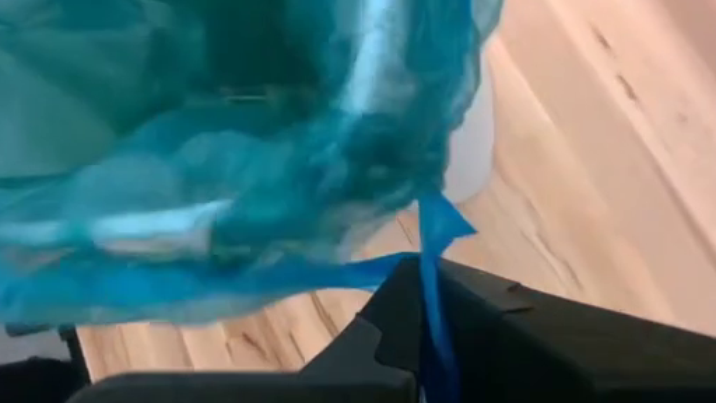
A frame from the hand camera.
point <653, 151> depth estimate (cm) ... 30.9
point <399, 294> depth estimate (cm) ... 8.2
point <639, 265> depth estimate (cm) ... 30.9
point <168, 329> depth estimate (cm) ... 47.0
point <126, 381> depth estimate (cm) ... 3.6
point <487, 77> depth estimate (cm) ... 35.8
